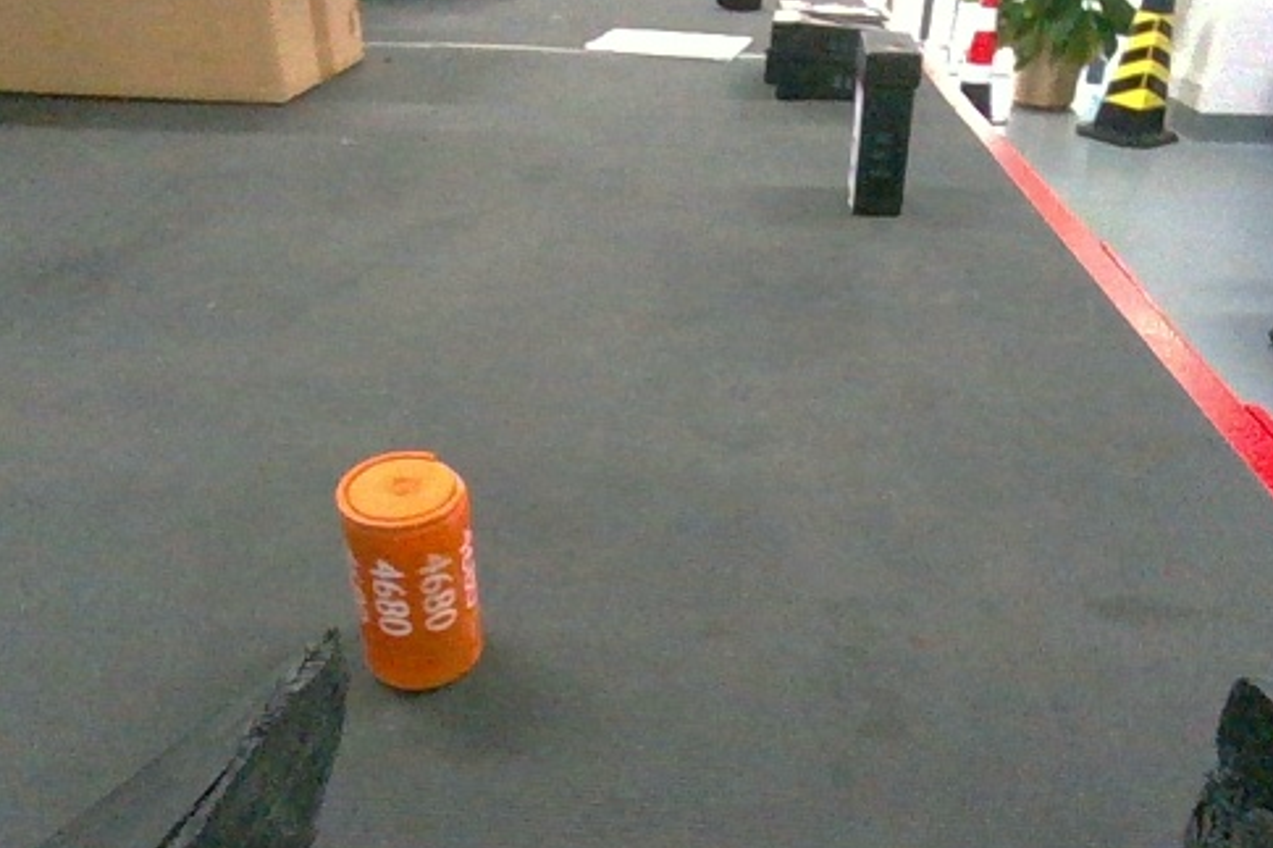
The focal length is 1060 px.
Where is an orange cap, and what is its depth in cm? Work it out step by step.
Position in the image: (413, 573)
Opposite edges: (393, 453), (436, 686)
Span in pixels = sqrt((436 - 393)**2 + (686 - 453)**2) = 237 px
True span ~ 8.9 cm
Depth = focal length * true span / span in pixels = 1060 * 8.9 / 237 = 39.8 cm
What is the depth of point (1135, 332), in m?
0.706
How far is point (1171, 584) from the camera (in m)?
0.468
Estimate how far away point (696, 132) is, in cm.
110.8
